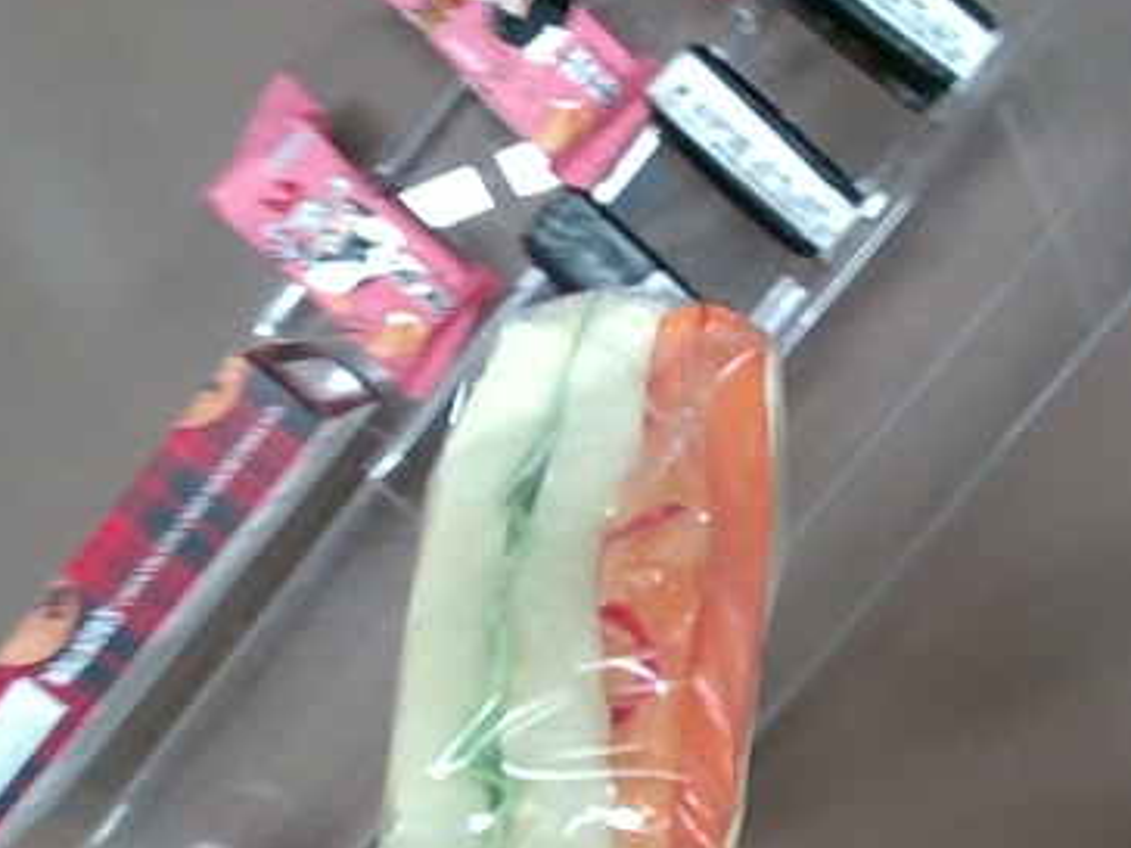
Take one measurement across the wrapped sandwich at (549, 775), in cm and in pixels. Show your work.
Real size ≈ 4.1 cm
Opposite edges: (390, 756), (744, 800)
Apparent size = √((744 - 390)² + (800 - 756)²) = 357 px
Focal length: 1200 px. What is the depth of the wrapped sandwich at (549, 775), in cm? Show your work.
Depth = focal length × real size / apparent size = 1200 × 4.1 / 357 = 13.8 cm
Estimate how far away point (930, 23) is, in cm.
35.6
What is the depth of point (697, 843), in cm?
12.9
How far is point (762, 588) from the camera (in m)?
0.155
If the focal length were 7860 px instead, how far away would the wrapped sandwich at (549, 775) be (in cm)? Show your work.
Depth = focal length × real size / apparent size = 7860 × 4.1 / 357 = 90.3 cm
